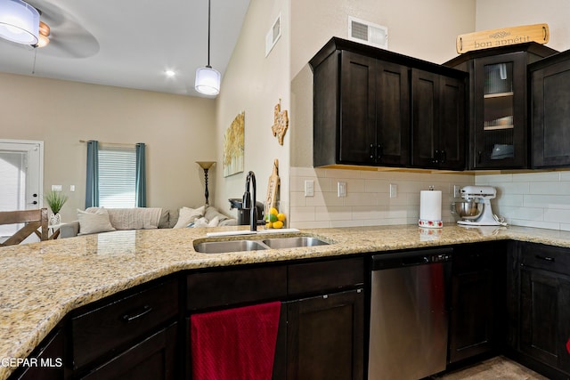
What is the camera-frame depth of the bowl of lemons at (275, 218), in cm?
205.9
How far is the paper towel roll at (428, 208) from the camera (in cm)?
225.4
